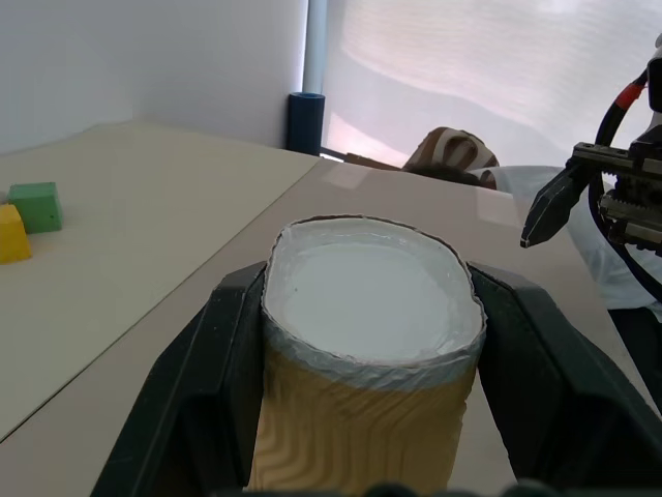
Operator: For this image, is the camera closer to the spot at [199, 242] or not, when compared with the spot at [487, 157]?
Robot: yep
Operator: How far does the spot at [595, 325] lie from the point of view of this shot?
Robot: 14.1 in
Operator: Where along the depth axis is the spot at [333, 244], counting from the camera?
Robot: 4.2 in
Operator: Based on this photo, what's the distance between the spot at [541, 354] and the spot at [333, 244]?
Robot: 2.2 in
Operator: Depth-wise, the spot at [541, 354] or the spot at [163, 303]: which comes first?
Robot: the spot at [541, 354]
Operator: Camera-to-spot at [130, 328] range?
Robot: 12.1 in
